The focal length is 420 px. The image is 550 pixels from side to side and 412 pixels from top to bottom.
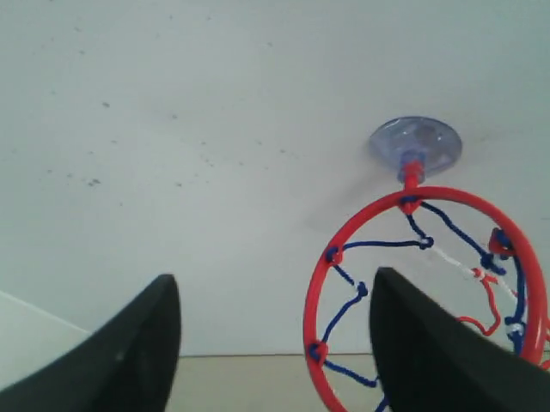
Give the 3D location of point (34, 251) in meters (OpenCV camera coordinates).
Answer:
(-0.268, 0.071, 0.480)

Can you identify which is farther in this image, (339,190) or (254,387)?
(254,387)

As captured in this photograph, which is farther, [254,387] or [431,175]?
[254,387]

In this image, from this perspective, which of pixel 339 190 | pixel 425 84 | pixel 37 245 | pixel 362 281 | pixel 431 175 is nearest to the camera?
pixel 425 84

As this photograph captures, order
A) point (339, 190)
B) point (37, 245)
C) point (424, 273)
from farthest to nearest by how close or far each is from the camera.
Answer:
point (37, 245)
point (424, 273)
point (339, 190)

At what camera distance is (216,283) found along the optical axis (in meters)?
0.41

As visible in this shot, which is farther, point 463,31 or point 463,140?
point 463,140

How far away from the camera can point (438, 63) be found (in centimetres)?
16.1

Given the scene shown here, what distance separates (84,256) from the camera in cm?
44.5

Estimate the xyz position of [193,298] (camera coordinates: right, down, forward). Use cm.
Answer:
(-8.6, 11.9, 45.9)

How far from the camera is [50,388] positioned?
0.06 meters

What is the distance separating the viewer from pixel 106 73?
8.45 inches

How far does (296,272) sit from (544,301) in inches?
8.78

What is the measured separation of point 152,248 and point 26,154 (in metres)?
0.13

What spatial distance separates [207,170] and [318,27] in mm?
123

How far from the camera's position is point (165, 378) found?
0.348 feet

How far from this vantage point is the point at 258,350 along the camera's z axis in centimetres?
55.7

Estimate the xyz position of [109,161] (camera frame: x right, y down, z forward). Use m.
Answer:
(-0.109, -0.018, 0.283)

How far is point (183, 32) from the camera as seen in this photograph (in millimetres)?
181

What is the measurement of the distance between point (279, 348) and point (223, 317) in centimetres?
9.0

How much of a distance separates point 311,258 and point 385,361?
0.21 meters

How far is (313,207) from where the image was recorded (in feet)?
0.85

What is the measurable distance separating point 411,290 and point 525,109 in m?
0.11
